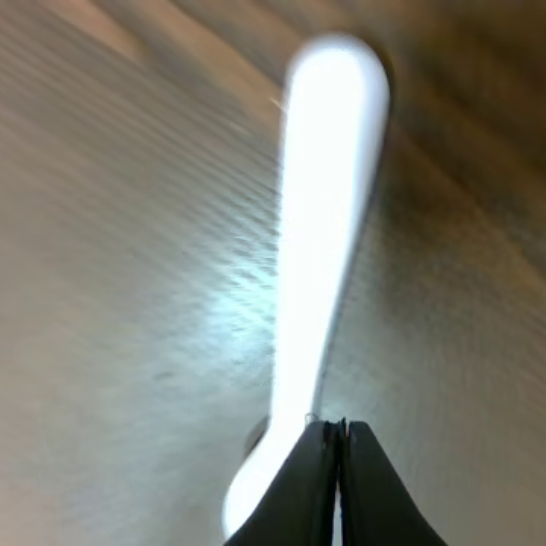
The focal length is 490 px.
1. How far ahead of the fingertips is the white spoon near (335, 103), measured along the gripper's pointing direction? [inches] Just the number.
2.0
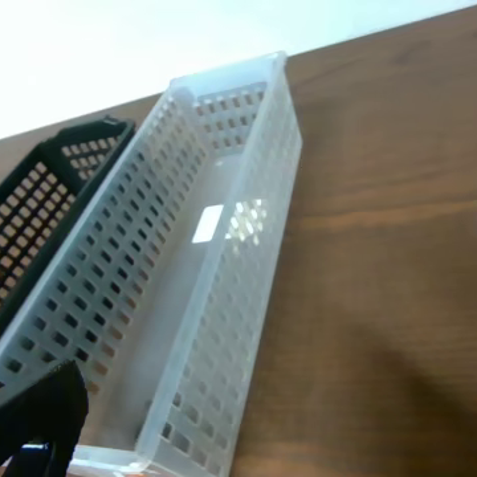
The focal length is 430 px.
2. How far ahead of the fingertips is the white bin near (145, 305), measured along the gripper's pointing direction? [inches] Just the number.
8.5
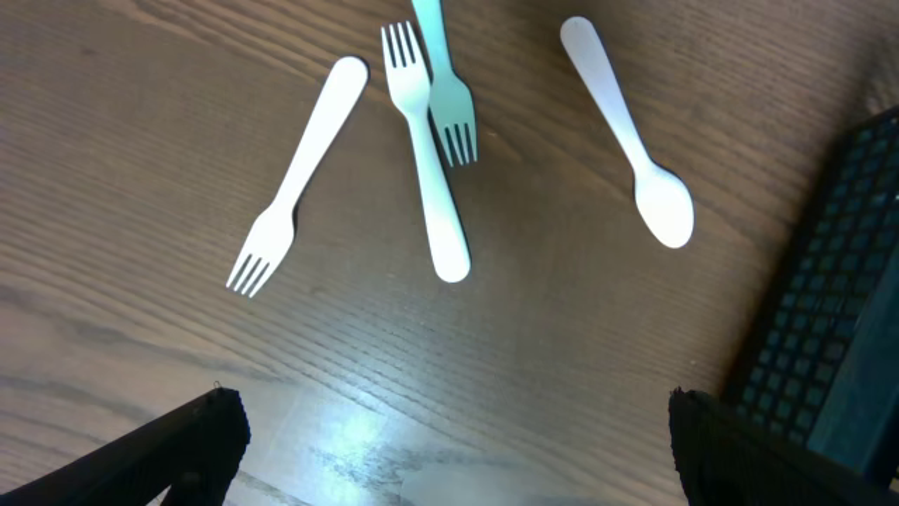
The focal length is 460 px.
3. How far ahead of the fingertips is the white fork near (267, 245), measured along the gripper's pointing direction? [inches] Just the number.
7.3
